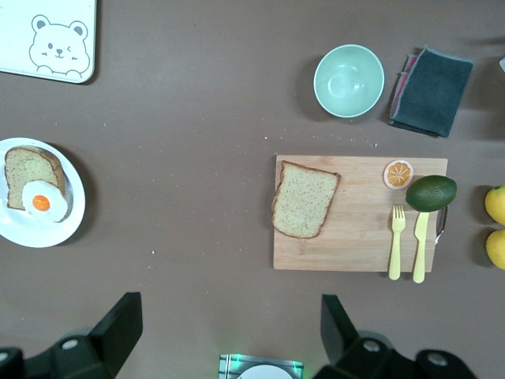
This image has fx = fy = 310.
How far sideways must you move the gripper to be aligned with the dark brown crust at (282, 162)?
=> Centering the tool tip on the dark brown crust at (282, 162) calls for a sideways translation of 6.9cm right.
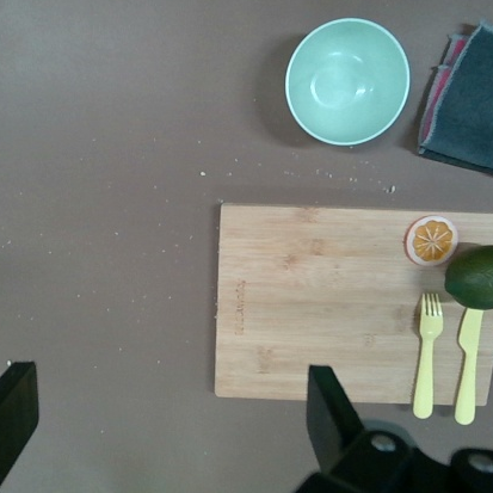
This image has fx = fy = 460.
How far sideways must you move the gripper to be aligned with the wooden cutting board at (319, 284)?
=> Centering the tool tip on the wooden cutting board at (319, 284) calls for a sideways translation of 14.3cm right.
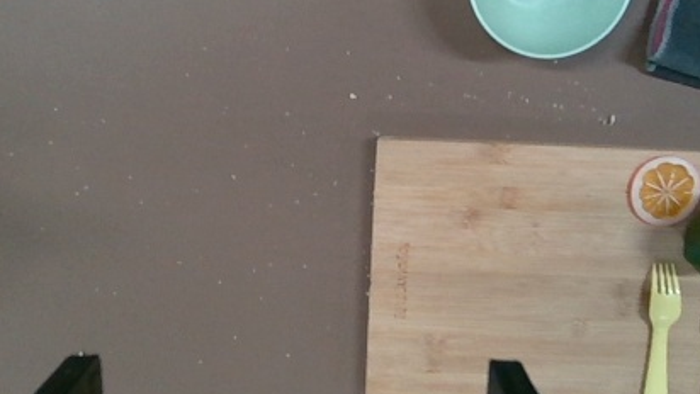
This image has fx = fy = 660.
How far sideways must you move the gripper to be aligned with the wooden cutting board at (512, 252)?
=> Centering the tool tip on the wooden cutting board at (512, 252) calls for a sideways translation of 15.5cm right.
